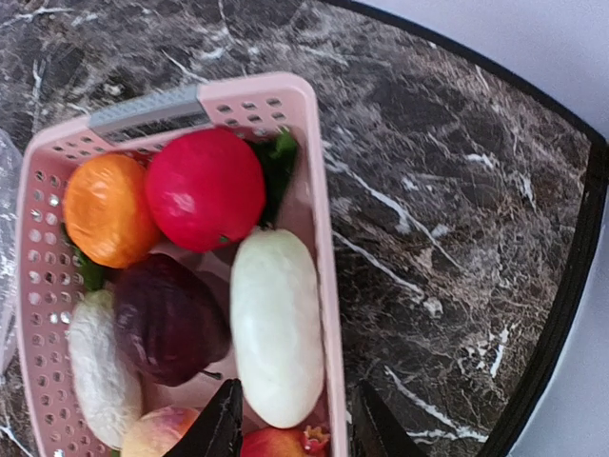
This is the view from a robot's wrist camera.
[request] Answer with one object name: which is farther from the gripper's fingertips, the orange ball at (110, 224) or the red ball at (206, 195)?
[reply] orange ball
[request] Please say which is farther from the gripper's fingertips: the basket at (254, 105) or the white radish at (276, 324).
[reply] basket
